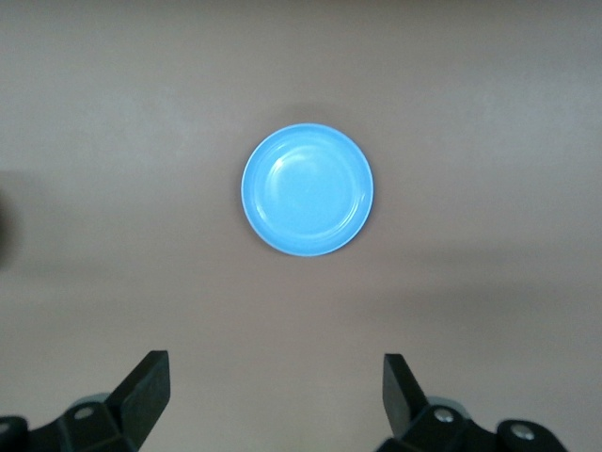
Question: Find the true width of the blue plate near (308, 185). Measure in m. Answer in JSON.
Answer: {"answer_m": 0.200}

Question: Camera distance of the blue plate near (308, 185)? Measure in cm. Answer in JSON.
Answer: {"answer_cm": 57.0}

